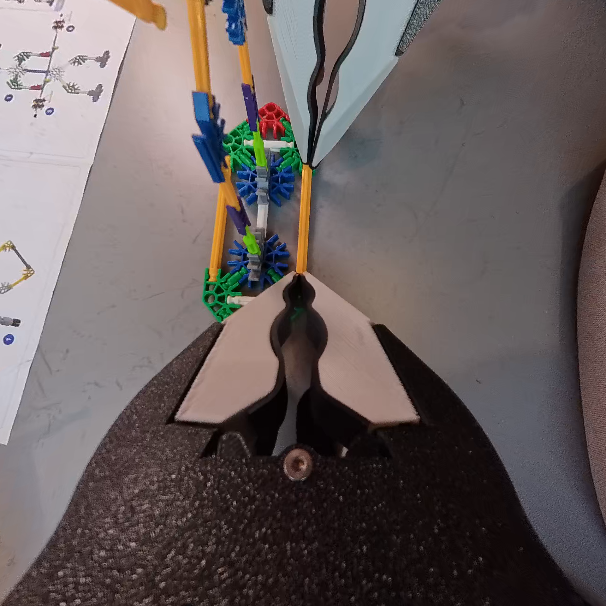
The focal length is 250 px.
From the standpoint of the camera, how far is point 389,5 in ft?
0.338

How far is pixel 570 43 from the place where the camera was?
0.177 meters

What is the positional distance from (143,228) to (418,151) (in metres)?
0.192

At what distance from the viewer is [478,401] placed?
0.143 m

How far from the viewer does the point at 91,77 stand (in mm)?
195

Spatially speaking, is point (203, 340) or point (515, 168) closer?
point (203, 340)

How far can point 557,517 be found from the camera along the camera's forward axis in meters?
0.131

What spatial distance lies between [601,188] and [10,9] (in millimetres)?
457

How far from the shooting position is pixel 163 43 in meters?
0.197

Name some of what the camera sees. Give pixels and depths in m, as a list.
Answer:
- yellow rod (303, 219): 0.159 m
- printed instruction sheet (49, 164): 0.183 m

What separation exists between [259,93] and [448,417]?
228mm

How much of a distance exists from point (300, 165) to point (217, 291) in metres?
0.099

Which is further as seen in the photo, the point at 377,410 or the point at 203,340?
the point at 203,340

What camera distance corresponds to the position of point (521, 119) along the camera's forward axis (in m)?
0.170

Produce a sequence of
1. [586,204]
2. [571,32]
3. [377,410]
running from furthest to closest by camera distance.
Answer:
[571,32], [586,204], [377,410]

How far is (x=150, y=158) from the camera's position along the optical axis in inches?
7.11

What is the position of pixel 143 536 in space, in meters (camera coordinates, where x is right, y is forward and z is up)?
(-0.027, 0.043, -0.039)

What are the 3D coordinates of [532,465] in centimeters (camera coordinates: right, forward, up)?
(12.3, 13.6, -8.7)
